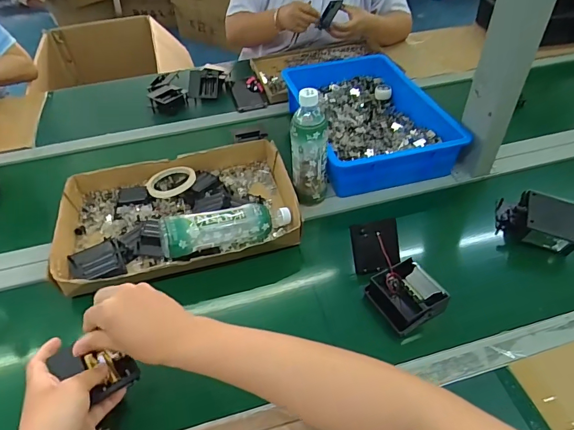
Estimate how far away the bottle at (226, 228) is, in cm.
66.7
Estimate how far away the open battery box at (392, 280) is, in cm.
61.5
